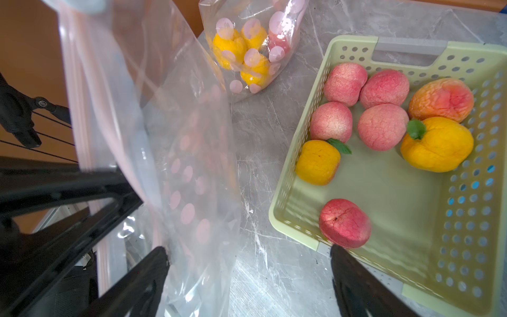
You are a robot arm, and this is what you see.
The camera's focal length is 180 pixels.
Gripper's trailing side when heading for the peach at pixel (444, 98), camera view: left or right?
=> left
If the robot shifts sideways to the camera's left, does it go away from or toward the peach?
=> away from
